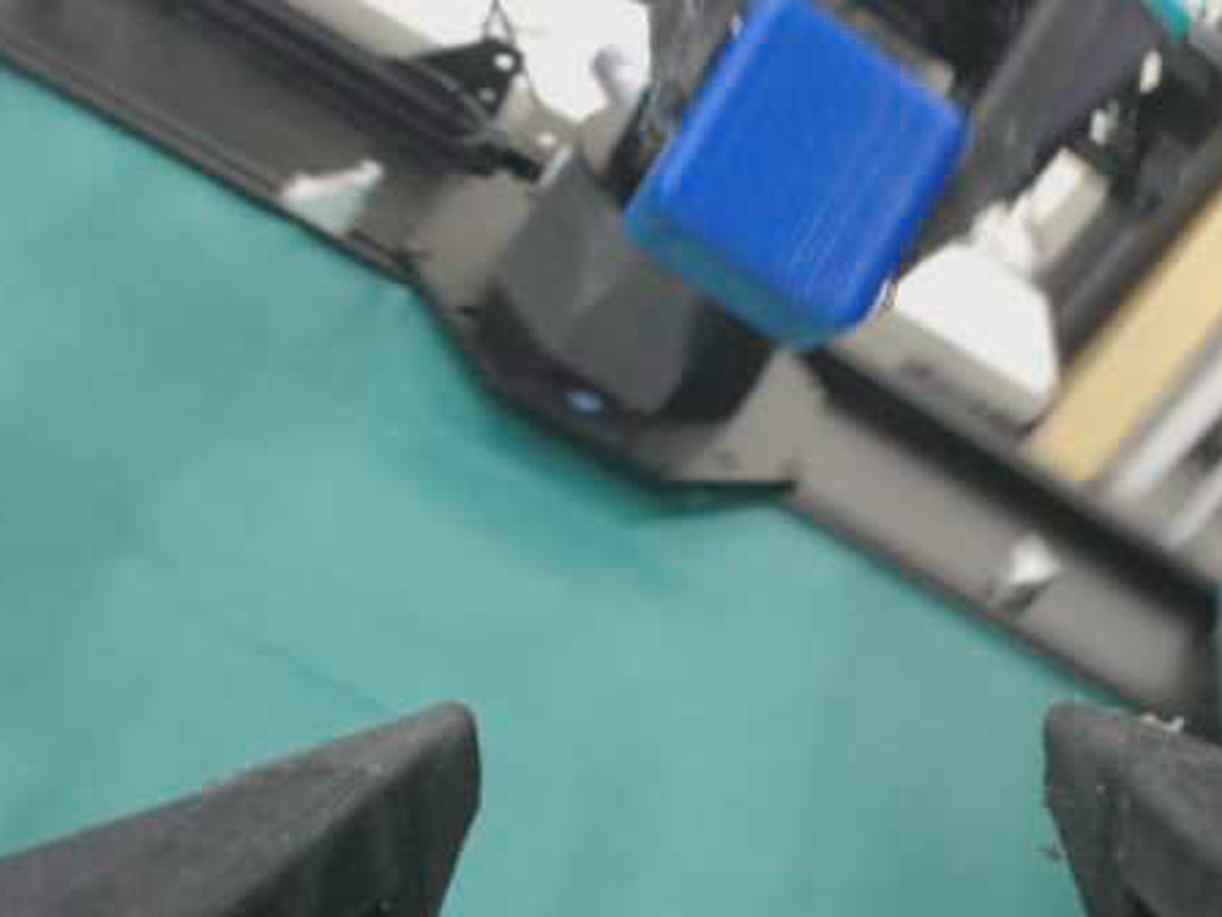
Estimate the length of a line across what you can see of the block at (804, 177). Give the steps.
Real size ≈ 4.0 cm
Opposite edges: (691, 105), (909, 244)
Size in pixels = √((909 - 691)² + (244 - 105)²) = 259 px
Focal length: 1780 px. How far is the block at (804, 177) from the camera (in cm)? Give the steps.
Depth = focal length × real size / size in pixels = 1780 × 4.0 / 259 = 27.5 cm
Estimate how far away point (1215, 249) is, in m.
1.958
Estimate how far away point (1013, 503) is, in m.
0.894
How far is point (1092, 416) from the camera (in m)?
2.037
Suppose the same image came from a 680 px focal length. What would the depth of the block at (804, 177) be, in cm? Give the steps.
Depth = focal length × real size / size in pixels = 680 × 4.0 / 259 = 10.5 cm
